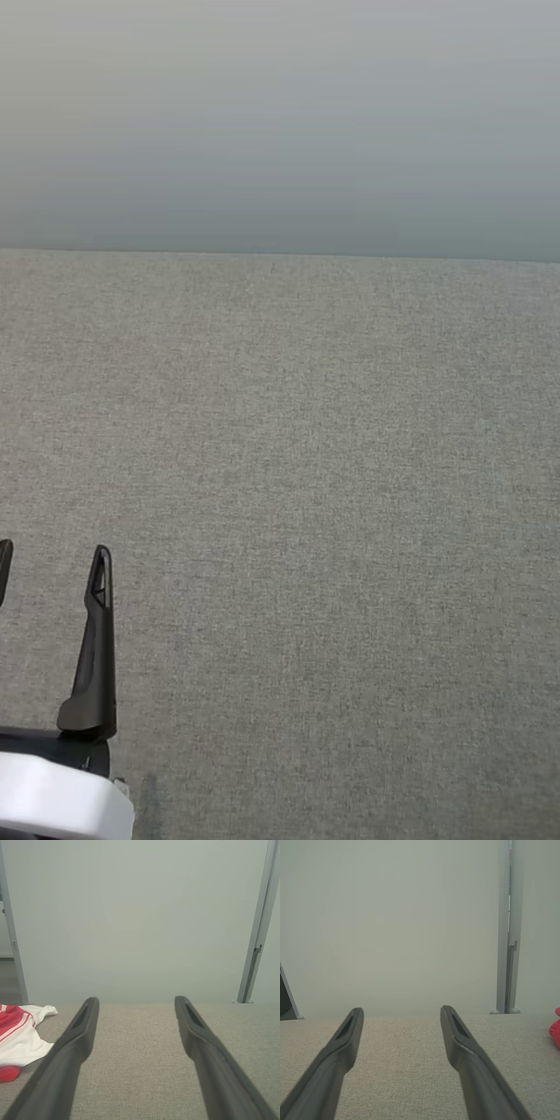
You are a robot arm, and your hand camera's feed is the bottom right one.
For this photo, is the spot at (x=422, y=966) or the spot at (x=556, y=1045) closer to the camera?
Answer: The spot at (x=556, y=1045)
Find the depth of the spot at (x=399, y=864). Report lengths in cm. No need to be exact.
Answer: 68 cm
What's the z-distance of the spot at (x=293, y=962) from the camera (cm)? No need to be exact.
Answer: 84 cm
